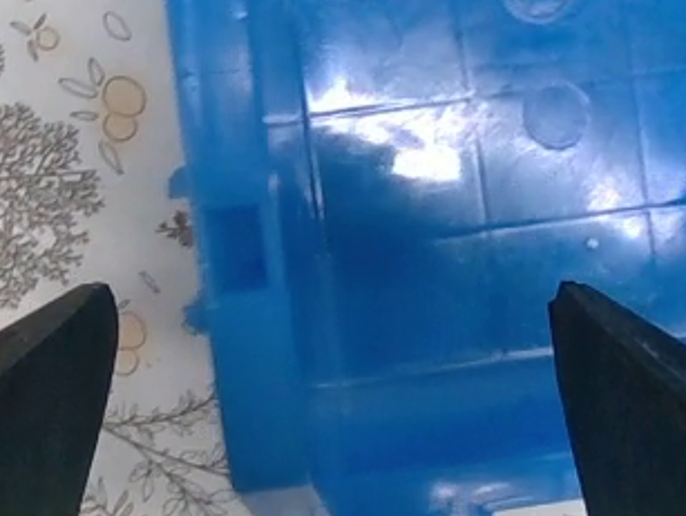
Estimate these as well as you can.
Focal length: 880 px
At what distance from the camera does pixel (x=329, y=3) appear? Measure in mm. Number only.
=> 217
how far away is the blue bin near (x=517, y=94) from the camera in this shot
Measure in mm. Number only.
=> 220
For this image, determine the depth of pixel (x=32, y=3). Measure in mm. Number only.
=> 218
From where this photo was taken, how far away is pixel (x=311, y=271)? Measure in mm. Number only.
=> 225
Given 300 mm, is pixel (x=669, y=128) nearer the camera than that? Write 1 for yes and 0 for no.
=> 1
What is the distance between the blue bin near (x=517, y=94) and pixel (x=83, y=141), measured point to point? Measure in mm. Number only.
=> 111
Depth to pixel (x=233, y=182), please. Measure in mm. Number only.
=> 112
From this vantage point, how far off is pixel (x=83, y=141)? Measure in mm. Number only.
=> 222
